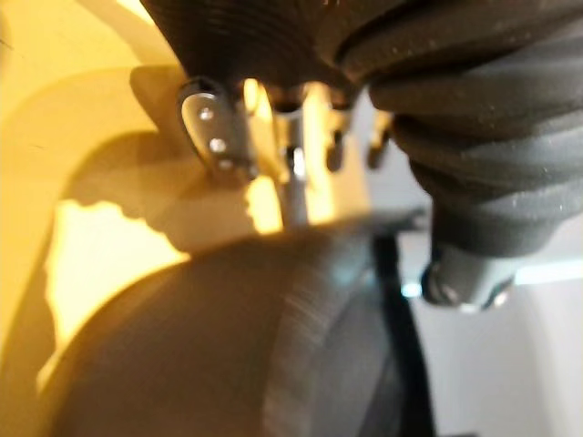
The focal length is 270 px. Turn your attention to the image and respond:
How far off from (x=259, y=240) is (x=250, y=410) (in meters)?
0.053

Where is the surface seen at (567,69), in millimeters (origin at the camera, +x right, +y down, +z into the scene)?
(60, -35, 61)

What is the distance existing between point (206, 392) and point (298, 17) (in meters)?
0.128

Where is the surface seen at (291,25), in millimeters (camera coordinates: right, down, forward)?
(-3, -74, 101)

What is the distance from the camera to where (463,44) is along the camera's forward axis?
0.065m

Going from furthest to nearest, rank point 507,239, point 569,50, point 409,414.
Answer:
1. point 409,414
2. point 507,239
3. point 569,50

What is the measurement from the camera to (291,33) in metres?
0.104

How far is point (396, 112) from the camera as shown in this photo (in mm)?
69

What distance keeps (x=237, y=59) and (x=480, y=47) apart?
0.086 metres

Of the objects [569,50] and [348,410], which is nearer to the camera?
[569,50]

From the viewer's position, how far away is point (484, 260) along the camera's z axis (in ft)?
0.326

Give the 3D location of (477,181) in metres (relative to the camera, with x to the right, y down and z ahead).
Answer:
(0.043, -0.011, 0.067)

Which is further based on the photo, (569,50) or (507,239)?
(507,239)

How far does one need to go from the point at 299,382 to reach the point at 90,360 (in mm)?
110

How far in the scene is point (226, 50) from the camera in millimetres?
110

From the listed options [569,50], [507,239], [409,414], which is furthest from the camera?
[409,414]

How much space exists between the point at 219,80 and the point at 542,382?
0.738 meters

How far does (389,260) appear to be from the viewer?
4.64 inches

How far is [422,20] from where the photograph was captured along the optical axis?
6.7 centimetres

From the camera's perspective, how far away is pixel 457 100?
0.173ft

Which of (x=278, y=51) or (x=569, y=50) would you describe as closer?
(x=569, y=50)

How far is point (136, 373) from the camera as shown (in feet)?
0.343
